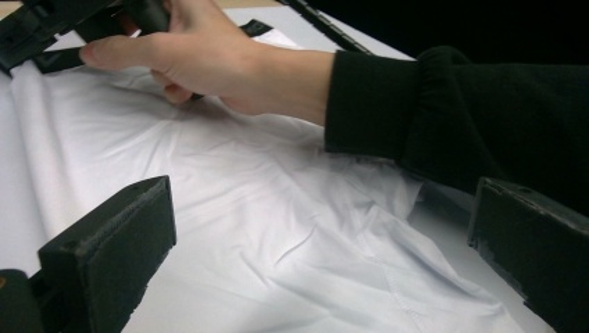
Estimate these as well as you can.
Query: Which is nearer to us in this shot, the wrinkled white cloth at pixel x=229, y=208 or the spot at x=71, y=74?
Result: The wrinkled white cloth at pixel x=229, y=208
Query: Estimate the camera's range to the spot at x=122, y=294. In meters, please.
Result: 0.065 m
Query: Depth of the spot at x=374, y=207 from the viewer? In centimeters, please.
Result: 21.1 cm
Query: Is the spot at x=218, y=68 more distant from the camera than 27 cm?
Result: No
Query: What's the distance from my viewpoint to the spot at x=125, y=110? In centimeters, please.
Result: 23.0 cm
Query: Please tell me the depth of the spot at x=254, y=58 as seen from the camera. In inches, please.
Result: 8.1 in
